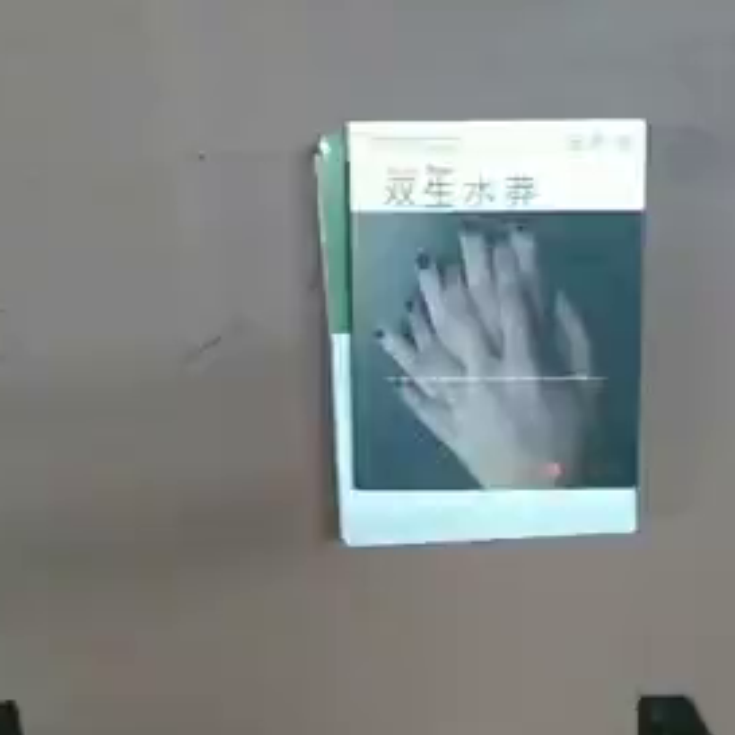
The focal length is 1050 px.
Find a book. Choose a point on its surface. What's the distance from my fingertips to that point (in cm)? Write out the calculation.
Where the fingertips would meet: at (339, 703), depth ≈ 15.6 cm
Book: at (499, 348), depth ≈ 59.9 cm
Ahead = object depth − fingertip depth = 59.9 − 15.6 = 44.3 cm
Right of the fingertips ≈ 6.7 cm
Down from the fingertips ≈ -4.9 cm
Straight-line distance = √(ahead² + right² + down²) = √(44.3² + 6.7² + (-4.9)²) = 45.1 cm
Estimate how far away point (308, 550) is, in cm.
66.0
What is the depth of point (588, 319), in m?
0.60
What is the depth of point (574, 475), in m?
0.61
